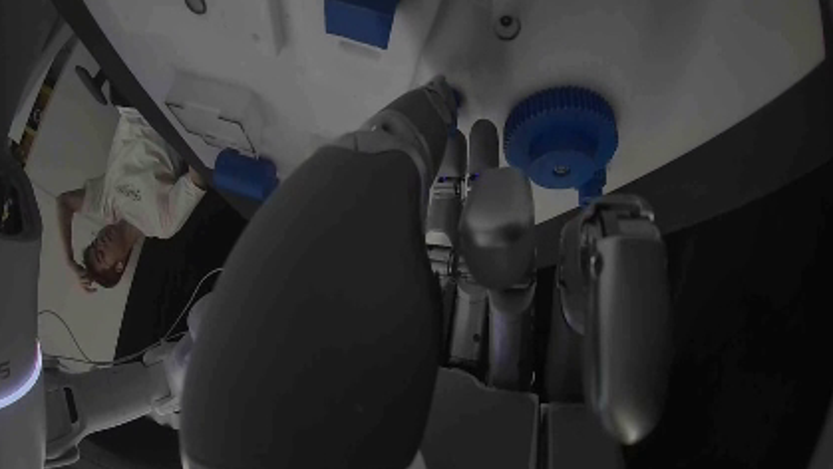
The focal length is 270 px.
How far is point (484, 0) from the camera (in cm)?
8.5
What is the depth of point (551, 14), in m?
0.081
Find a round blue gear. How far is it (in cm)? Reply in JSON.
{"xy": [561, 136], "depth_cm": 11.0}
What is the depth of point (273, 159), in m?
0.248
